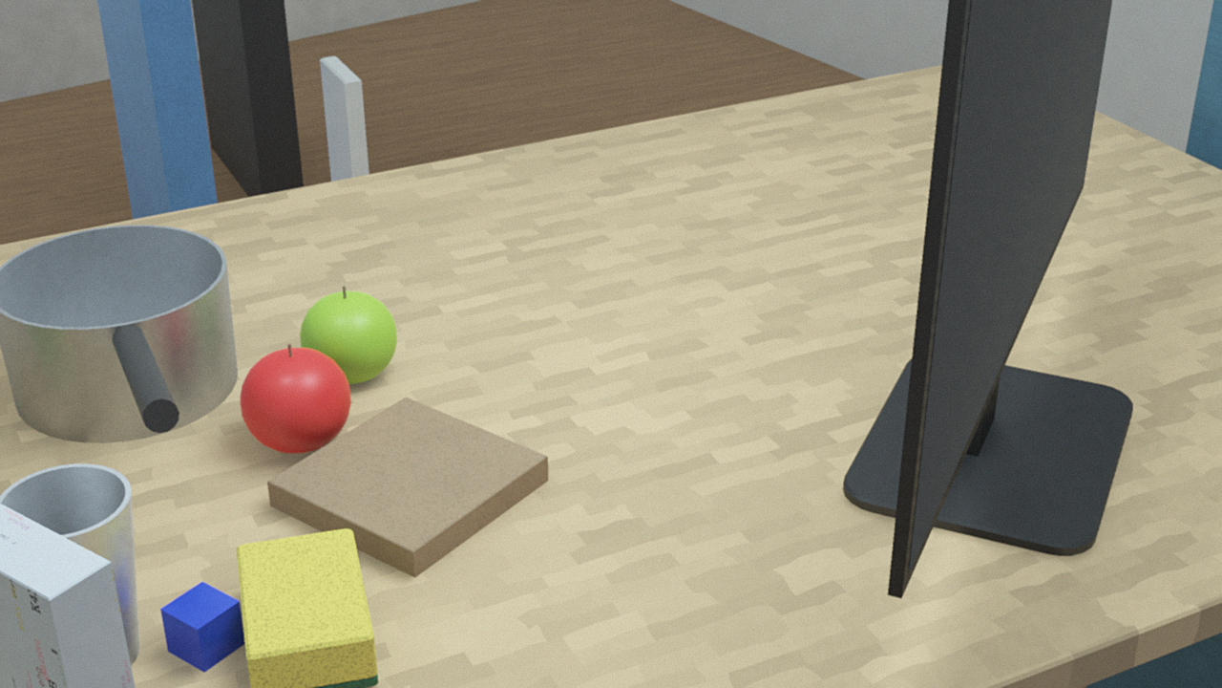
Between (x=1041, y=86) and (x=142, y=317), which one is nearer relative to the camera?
(x=1041, y=86)

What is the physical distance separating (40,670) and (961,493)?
60.6 centimetres

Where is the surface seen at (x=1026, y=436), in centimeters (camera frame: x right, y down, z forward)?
(29.7, 6.6, 114.9)

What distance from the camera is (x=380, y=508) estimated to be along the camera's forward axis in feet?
3.454

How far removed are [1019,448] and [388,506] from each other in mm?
442

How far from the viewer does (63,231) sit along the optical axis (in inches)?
145.09

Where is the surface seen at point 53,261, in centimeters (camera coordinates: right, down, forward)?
(-43.0, -6.4, 124.3)

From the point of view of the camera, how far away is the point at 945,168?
74.8 centimetres

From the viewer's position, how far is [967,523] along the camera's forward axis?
105.8cm

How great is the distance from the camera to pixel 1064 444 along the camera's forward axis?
3.737ft

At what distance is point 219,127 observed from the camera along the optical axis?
3970mm

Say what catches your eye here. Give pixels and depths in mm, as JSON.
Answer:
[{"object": "monitor", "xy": [985, 297], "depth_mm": 937}, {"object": "pot", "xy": [111, 290], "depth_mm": 1279}]

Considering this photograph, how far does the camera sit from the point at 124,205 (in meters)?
3.808

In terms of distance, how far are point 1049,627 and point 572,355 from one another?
44.7 cm

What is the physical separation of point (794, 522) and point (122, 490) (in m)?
0.432

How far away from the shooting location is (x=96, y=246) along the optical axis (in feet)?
4.131

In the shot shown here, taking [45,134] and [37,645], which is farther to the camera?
[45,134]
